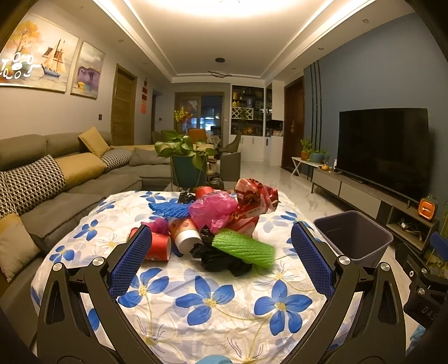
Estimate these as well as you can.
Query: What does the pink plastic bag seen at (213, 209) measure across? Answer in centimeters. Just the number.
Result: 9.7
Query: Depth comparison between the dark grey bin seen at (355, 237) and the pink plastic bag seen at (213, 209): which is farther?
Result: dark grey bin
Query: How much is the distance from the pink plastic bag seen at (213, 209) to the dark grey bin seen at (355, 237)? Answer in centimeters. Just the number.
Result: 54.6
